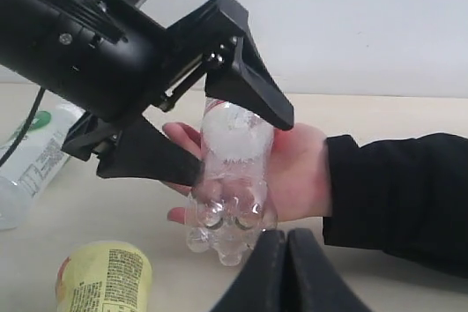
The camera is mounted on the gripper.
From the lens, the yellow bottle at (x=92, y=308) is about twenty-seven centimetres away.
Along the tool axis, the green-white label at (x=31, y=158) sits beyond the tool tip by thirty centimetres.
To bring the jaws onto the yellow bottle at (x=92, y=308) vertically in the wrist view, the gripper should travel eleven centimetres down.
